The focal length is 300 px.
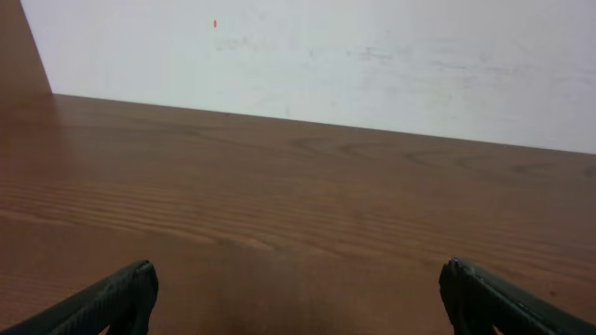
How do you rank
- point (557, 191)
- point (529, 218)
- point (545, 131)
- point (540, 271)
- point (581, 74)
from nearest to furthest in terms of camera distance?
1. point (540, 271)
2. point (529, 218)
3. point (557, 191)
4. point (581, 74)
5. point (545, 131)

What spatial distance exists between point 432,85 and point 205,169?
0.431 meters

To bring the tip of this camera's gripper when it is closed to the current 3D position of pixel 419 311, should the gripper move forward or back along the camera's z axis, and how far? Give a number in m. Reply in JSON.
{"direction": "forward", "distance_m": 0.178}

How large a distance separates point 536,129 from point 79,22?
889 mm

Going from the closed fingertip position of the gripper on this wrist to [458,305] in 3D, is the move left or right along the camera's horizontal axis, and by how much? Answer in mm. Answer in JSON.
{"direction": "right", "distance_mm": 46}

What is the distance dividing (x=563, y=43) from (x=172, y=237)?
26.66 inches

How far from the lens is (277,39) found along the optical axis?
53.6 centimetres

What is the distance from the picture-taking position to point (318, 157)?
1.628 feet

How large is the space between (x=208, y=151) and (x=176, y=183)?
0.310 feet

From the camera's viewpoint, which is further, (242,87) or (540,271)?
(242,87)

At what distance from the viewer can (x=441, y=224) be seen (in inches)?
14.96

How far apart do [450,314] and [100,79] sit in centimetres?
71.0

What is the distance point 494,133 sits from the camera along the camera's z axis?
59.8 centimetres

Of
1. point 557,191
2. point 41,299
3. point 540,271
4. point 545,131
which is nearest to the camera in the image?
point 41,299

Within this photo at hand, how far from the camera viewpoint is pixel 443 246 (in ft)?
1.140

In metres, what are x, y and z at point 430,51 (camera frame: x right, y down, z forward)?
(0.230, -0.206, 0.530)

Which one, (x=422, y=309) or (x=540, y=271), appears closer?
(x=422, y=309)

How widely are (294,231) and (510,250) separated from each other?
9.99 inches

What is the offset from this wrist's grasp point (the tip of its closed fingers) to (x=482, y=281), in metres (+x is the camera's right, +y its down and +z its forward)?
(0.049, -0.004, -0.017)

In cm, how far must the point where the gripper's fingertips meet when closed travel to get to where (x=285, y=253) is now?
23.1

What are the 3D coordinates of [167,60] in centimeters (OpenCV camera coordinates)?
(-25.1, -20.5, 56.8)

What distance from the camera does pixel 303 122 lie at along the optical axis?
0.614 meters

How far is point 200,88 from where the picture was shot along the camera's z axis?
23.33 inches

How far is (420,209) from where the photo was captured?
0.402 meters

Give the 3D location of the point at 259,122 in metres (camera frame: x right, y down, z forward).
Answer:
(-0.080, -0.090, 0.596)

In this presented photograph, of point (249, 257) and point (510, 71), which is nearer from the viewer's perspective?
point (249, 257)

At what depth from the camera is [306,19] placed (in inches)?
20.34
